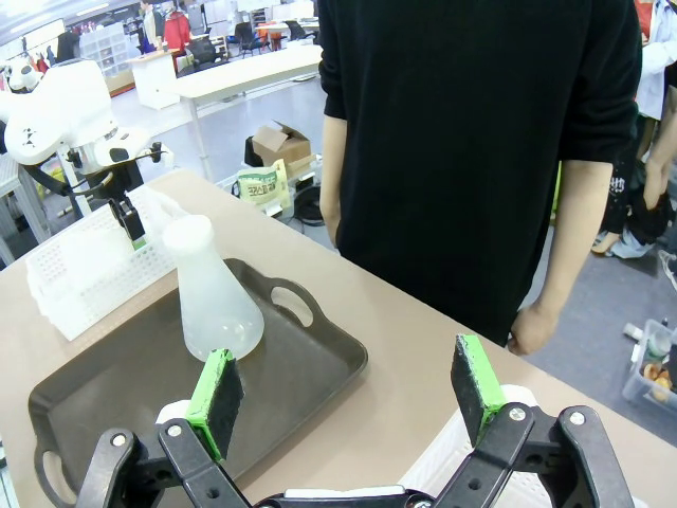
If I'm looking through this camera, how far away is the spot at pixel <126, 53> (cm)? ~511.5 cm
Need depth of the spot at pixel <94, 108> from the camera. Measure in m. ~0.428 m
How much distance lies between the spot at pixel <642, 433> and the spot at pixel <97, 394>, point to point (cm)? ~67.3 cm
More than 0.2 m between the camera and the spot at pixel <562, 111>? yes
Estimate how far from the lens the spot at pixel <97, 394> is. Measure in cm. ~41.0 cm
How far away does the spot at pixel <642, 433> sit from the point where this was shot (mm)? ~309 mm
